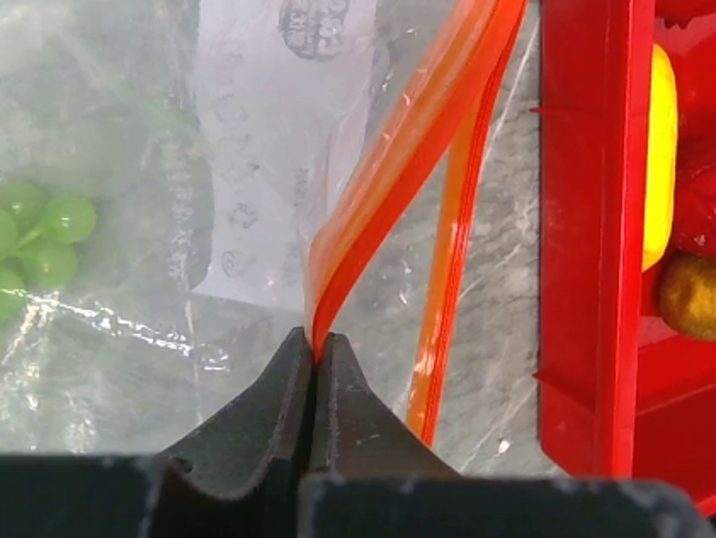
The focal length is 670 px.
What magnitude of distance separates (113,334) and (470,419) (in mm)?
200

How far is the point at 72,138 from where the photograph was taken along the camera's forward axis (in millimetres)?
255

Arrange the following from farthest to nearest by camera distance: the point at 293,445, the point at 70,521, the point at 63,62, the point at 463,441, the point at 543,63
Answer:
the point at 463,441
the point at 543,63
the point at 63,62
the point at 293,445
the point at 70,521

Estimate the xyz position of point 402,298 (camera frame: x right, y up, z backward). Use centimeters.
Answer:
(2.2, -1.5, -33.6)

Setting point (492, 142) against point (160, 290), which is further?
point (492, 142)

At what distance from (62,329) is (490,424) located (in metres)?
0.235

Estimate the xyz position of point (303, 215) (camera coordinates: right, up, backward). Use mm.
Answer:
(-25, 24, -303)

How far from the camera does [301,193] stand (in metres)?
0.300

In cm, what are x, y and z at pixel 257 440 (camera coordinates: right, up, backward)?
(-1.3, -2.2, -8.5)

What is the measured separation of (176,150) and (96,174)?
0.108 ft

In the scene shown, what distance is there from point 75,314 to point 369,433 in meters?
0.219

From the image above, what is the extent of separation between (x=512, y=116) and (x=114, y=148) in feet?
0.628

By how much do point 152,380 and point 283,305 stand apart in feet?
0.220

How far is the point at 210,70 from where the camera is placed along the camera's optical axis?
271 mm

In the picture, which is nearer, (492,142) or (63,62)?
(63,62)

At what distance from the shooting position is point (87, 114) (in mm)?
256

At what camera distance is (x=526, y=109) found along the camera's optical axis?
33.7cm

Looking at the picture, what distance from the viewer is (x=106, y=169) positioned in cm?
26.4

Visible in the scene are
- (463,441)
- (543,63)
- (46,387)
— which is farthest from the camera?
(463,441)

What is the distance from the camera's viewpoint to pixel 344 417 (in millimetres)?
93

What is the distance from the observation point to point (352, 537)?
31 mm

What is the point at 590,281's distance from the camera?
0.314 meters

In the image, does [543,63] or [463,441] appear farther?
[463,441]
